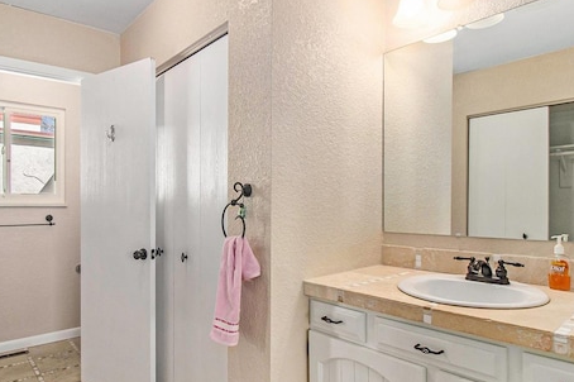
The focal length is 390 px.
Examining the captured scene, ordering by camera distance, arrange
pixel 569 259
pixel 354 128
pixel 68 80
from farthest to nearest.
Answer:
pixel 68 80
pixel 354 128
pixel 569 259

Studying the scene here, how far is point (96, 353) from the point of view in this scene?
2480mm

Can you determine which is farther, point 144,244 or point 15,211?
point 15,211

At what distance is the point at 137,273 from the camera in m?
2.26

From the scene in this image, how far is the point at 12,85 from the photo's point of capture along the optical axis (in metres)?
3.25

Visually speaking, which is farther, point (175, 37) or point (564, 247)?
point (175, 37)

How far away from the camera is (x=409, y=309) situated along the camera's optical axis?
4.23ft

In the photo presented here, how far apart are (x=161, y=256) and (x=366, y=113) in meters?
1.47

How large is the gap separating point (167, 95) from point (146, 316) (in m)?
1.32

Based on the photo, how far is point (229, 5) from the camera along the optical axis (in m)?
1.80

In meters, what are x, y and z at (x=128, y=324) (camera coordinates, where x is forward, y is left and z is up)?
(2.30, 0.97, -0.82)

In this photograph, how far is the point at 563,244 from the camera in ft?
5.09

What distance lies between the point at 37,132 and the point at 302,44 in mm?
2853

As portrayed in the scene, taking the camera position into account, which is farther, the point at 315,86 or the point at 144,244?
the point at 144,244

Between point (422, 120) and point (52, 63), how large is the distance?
2.41 metres

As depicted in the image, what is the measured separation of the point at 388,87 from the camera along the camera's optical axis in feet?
6.79

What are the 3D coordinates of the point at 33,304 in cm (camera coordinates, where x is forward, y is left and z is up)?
(323, 221, -98)

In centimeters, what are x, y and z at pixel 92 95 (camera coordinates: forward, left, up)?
(259, 130, 64)

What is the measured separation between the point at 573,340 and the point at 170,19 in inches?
91.8

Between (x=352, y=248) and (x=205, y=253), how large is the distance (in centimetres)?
74

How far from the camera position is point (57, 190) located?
345cm

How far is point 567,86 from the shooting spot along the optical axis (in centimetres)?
158

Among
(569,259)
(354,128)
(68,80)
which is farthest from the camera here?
(68,80)
